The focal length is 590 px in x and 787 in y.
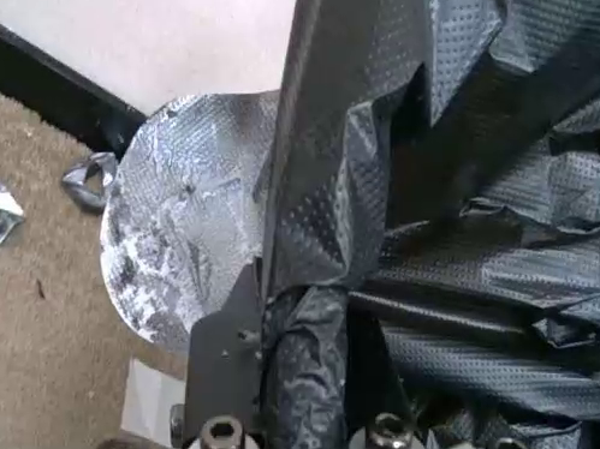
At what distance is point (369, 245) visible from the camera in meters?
0.12

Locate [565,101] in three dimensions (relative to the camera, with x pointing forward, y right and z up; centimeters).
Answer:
(15.5, 6.6, 2.3)

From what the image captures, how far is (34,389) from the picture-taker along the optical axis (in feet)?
1.45

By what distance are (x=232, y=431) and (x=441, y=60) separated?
72 millimetres

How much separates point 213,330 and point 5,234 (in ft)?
1.39

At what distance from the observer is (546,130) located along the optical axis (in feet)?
0.52

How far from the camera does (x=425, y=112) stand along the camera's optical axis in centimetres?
13.0

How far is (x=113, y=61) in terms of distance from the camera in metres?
0.54

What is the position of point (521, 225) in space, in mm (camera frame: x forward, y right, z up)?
(168, 60, 0)

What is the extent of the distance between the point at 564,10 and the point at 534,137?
0.03 meters

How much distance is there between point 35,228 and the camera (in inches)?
19.77

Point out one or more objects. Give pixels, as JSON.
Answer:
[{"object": "bag", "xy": [304, 439]}]

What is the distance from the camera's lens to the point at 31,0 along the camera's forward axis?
0.50 metres

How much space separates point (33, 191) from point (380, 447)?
0.49 meters

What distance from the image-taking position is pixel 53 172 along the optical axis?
0.54 meters

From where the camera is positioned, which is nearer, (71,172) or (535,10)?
(535,10)

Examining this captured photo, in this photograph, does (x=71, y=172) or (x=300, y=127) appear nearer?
(x=300, y=127)
